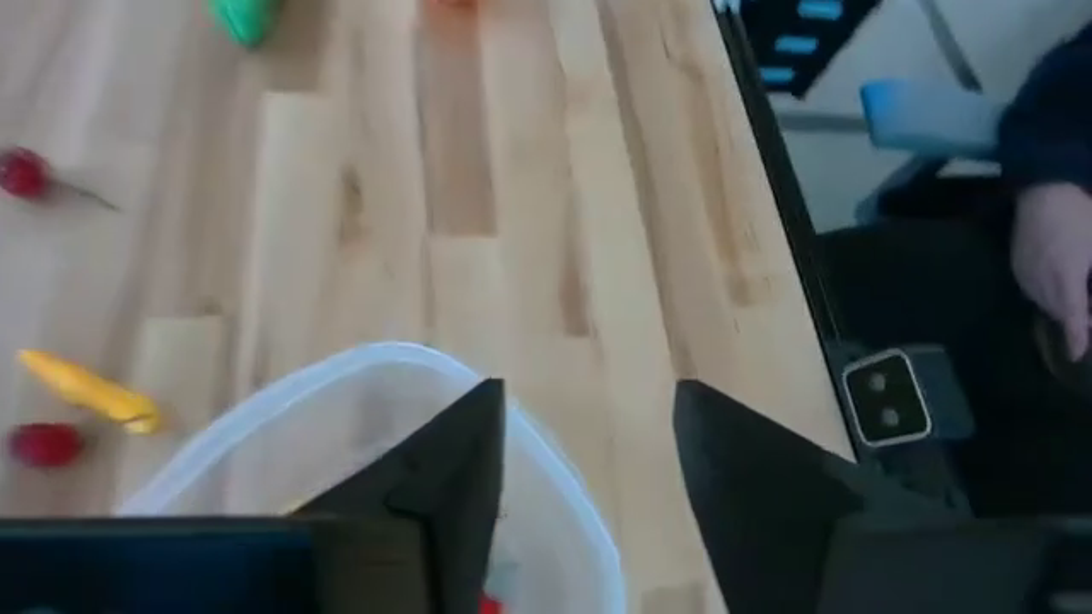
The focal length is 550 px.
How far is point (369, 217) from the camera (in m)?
0.309
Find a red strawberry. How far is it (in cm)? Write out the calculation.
Position in the image: (43, 442)
Opposite edges: (46, 423), (46, 466)
Apparent size = 466 - 423 = 43 px
Actual size ≈ 1.8 cm
Depth = focal length × actual size / apparent size = 550 × 1.8 / 43 = 23.0 cm
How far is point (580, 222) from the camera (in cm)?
33.0
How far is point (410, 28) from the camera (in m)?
0.373
